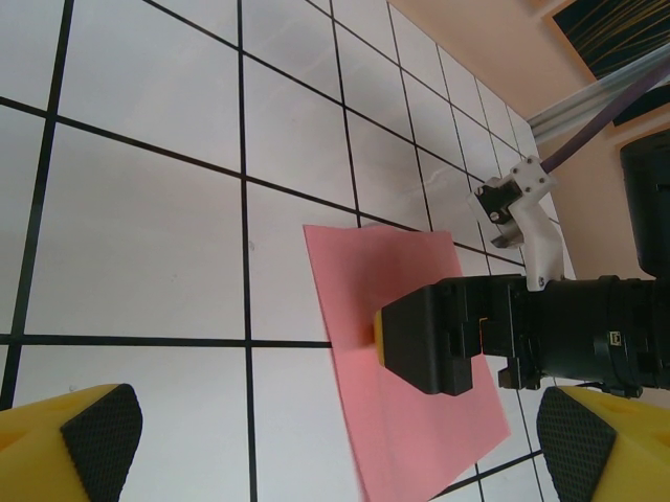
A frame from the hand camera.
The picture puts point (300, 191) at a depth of eleven inches.
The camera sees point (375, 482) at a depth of ten inches.
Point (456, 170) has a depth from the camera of eighteen inches.
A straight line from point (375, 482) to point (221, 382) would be five inches long.
